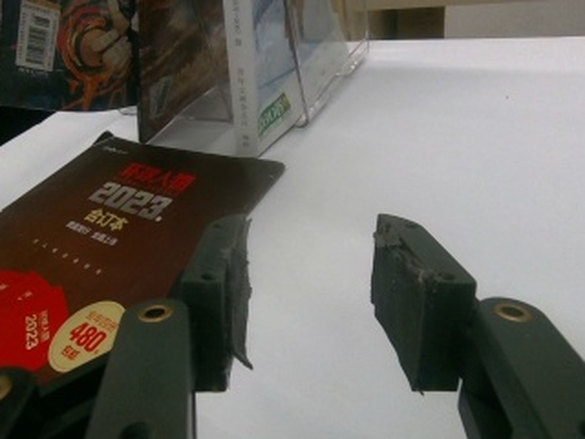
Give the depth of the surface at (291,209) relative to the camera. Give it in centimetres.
25.5
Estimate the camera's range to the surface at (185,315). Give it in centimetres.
7.0
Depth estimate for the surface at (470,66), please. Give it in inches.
13.7
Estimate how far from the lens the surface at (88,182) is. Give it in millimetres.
326
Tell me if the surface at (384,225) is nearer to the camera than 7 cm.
No
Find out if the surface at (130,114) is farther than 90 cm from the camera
No
